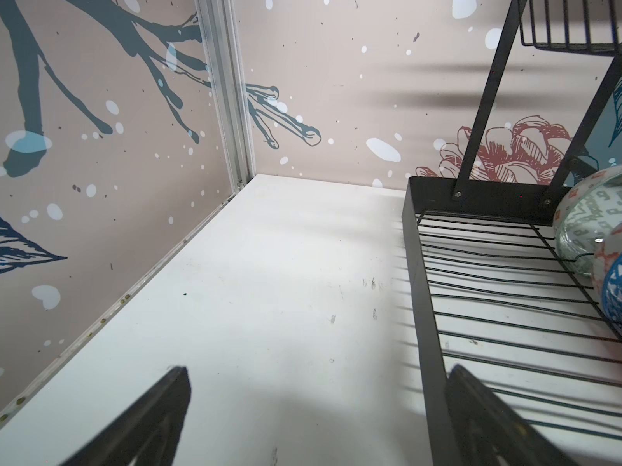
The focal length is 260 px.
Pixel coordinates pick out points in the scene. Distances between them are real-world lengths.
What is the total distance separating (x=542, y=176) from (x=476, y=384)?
48.5cm

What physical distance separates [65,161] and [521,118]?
58.0cm

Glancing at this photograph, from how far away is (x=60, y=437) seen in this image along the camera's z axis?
18.0 cm

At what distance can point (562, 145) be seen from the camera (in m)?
0.390

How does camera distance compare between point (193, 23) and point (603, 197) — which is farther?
point (193, 23)

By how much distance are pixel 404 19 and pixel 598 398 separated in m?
0.439

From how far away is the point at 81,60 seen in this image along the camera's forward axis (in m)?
0.258

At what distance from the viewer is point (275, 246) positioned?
333 millimetres

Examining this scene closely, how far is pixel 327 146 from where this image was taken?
19.03 inches

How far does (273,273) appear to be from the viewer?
295 mm

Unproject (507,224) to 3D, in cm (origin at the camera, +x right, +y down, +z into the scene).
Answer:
(25.1, -1.1, 33.1)

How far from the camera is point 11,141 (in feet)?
0.718

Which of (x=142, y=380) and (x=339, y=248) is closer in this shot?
(x=142, y=380)

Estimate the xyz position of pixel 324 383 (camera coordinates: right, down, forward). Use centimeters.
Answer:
(1.1, 10.8, 20.4)

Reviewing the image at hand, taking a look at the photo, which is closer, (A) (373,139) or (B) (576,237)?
(B) (576,237)

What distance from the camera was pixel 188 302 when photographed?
0.874 ft

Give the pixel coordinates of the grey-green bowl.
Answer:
(605,210)

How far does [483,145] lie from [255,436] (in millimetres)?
475
